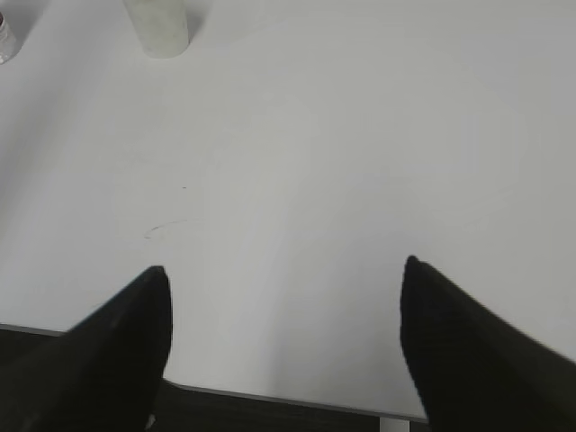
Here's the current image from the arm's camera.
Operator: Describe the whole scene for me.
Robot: A mostly bare, pale surface fills the view, with a few small dark marks on its left side. Two dark, blurry gripper fingers reach in from the bottom corners, and parts of a pale object and a shiny object show at the top left. Beyond the near edge of the surface, it is dark below.
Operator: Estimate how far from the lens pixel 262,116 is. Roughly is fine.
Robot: About 452 mm.
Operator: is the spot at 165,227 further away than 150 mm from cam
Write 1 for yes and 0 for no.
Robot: 1
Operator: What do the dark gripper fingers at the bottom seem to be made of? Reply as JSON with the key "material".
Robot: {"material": "plastic or rubber"}
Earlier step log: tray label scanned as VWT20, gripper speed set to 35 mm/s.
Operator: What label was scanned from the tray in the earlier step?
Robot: VWT20
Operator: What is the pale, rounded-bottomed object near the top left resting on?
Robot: On the white tabletop
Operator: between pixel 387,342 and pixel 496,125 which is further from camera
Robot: Pixel 496,125.
